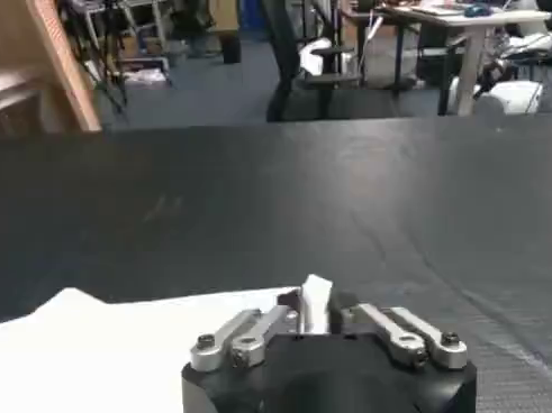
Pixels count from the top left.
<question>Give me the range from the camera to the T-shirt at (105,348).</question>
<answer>Roughly 209 millimeters.</answer>
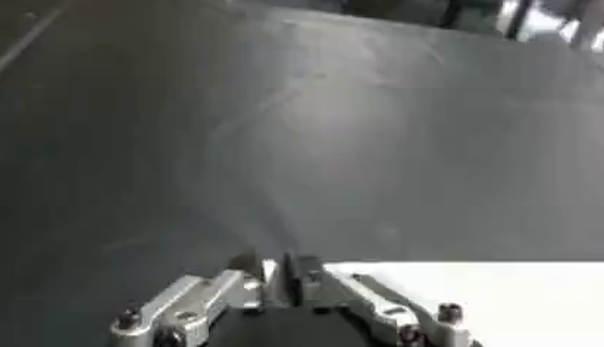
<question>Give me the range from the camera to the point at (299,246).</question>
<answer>Roughly 253 millimeters.</answer>
